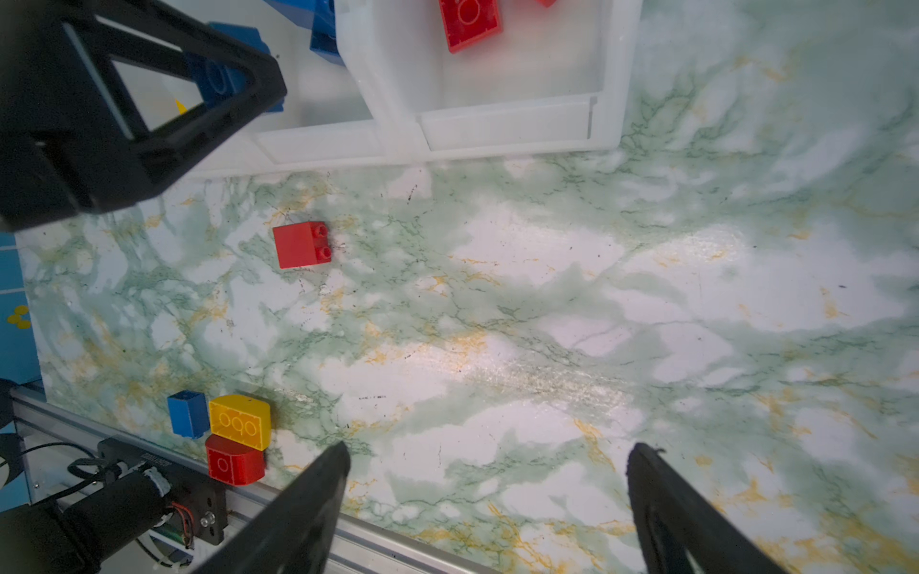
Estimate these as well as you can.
**Using the yellow lego at (240,415) as the origin, is the red lego brick at (301,240) up or down along the image's vertical axis?**
Up

**right or left: to end up in the horizontal centre of the frame, which way does the red lego brick at (301,240) move?**
Right

**In this wrist photo, which way must the yellow lego at (240,415) be shifted sideways to sit at the horizontal centre?**
Right

